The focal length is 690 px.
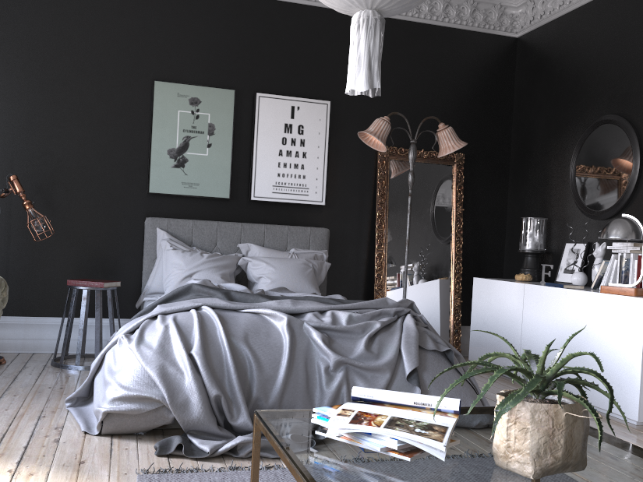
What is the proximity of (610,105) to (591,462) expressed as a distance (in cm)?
493

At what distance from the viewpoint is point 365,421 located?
183cm

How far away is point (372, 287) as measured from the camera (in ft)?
23.7

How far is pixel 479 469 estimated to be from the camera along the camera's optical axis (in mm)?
1777

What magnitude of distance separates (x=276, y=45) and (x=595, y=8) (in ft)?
9.90

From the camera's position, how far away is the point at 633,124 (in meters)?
5.81

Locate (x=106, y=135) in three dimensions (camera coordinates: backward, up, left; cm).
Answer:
(-647, 98, 200)

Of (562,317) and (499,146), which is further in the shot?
(499,146)

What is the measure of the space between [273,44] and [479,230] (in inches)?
116

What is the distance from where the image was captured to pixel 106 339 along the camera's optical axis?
21.2 feet

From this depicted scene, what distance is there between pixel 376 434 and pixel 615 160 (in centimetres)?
491

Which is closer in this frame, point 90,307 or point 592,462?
point 592,462

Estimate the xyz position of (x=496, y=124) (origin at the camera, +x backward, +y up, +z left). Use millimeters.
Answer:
(-7595, 1280, -1922)

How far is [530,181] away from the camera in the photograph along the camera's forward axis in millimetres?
7237

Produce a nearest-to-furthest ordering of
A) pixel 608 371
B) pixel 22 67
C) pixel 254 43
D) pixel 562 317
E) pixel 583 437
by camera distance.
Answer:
pixel 583 437 → pixel 608 371 → pixel 562 317 → pixel 22 67 → pixel 254 43

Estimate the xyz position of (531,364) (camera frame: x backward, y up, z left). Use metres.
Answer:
(-1.86, -0.33, -0.57)

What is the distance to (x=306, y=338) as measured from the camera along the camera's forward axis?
423 centimetres

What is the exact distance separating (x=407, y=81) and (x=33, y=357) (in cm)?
454

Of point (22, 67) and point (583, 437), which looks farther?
point (22, 67)

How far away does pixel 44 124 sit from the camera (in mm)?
6326

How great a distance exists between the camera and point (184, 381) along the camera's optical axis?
12.5 ft

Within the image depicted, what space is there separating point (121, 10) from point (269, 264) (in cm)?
275

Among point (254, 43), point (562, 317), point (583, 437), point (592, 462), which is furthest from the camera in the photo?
point (254, 43)
